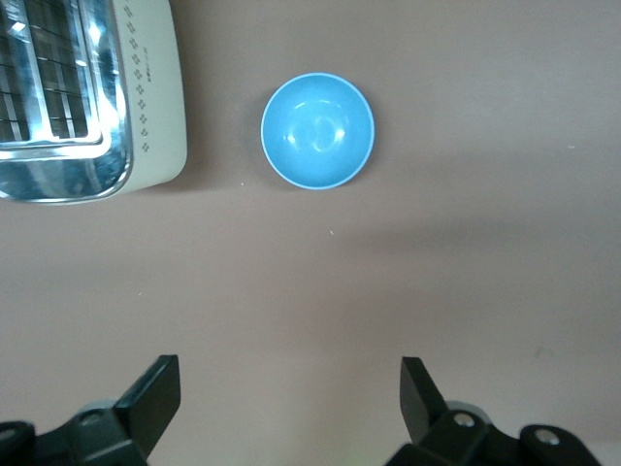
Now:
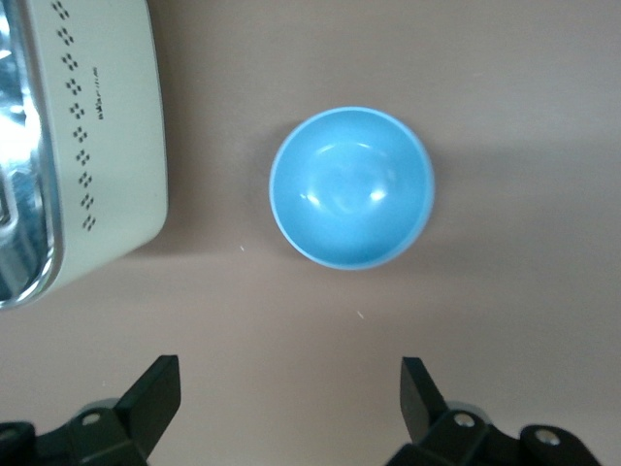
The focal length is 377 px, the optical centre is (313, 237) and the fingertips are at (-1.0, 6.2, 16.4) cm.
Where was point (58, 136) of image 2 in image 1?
[130, 89]
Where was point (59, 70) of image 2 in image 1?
[129, 48]
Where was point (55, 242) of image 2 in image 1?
[129, 155]
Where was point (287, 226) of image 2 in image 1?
[274, 160]
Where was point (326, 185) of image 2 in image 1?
[301, 131]
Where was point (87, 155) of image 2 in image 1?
[144, 103]
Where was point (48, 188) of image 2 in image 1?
[126, 121]
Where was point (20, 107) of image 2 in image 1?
[112, 70]
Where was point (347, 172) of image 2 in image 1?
[316, 121]
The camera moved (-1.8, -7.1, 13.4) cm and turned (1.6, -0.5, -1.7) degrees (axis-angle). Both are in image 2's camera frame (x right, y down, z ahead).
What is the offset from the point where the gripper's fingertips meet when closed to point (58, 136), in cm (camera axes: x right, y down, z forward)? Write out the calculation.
Same point in image 1: (130, 89)
Lens distortion: small
With the camera's turn undone = (130, 89) rotated by (-1.6, 0.5, 1.7) degrees = (140, 96)
Disparity in x = 140 - 58 = 82 px
Pixels from centre = 140 - 313 = -173 px
Depth = (focal length * move right - pixels from centre * move ahead) / disparity = (377 * (-1.8) - (-173) * 13.4) / 82 = (-678.6 - (-2318.2)) / 82 = 1639.6 / 82 = 20.0 cm
Right of the camera: about -13.7 cm
Down from the camera: about -5.4 cm
Offset = (right, down, depth) - fingertips = (-13.7, -5.4, 20.0) - (-1.0, 6.2, 16.4) = (-12.7, -11.6, 3.6) cm
Between the fingers? no
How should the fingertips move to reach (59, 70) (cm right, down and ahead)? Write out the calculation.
Same point in image 1: (129, 48)
Lens distortion: small
With the camera's turn undone = (129, 48) rotated by (-1.6, 0.5, 1.7) degrees = (141, 57)
Disparity in x = 141 - 59 = 82 px
Pixels from centre = 141 - 313 = -172 px
Depth = (focal length * move right - pixels from centre * move ahead) / disparity = (377 * (-1.8) - (-172) * 13.4) / 82 = (-678.6 - (-2304.8)) / 82 = 1626.2 / 82 = 19.8 cm
Right of the camera: about -13.5 cm
Down from the camera: about -8.9 cm
Offset = (right, down, depth) - fingertips = (-13.5, -8.9, 19.8) - (-1.0, 6.2, 16.4) = (-12.5, -15.1, 3.4) cm
Between the fingers? no
